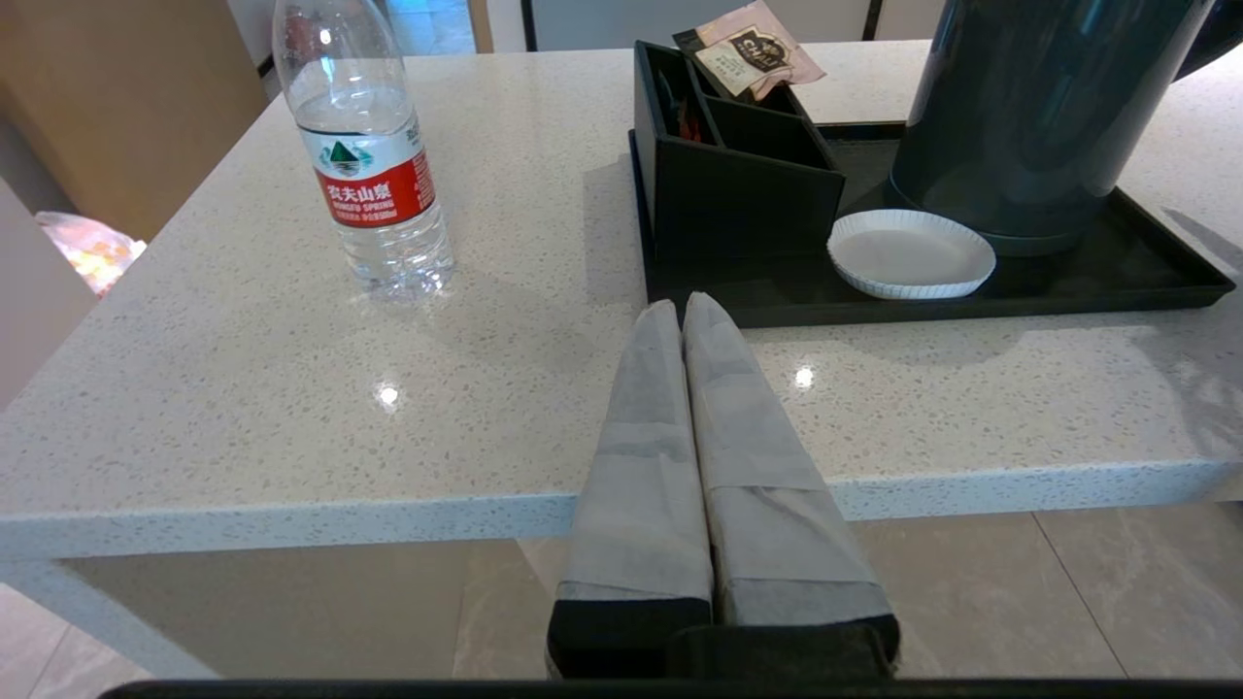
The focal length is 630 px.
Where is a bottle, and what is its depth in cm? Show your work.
Position in the image: (334, 45)
Opposite edges: (312, 159), (418, 126)
Apparent span = √((418 - 312)² + (159 - 126)²) = 111 px
Physical span ≈ 5.2 cm
Distance = focal length × physical span / apparent span = 630 × 5.2 / 111 = 29.5 cm
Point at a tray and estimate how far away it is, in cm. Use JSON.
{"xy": [1132, 270], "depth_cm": 41.4}
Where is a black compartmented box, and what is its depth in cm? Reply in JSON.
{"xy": [753, 176], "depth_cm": 36.5}
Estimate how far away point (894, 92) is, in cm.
63.2
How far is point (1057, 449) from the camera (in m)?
0.312
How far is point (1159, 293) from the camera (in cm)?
37.8
